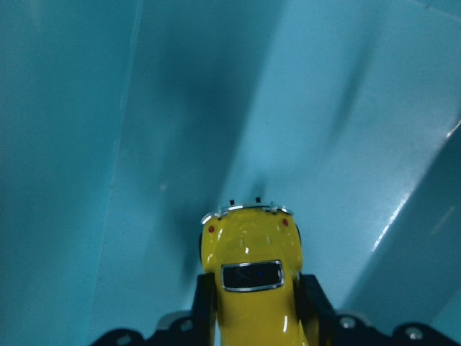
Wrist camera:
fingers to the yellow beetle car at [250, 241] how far 0.038 m
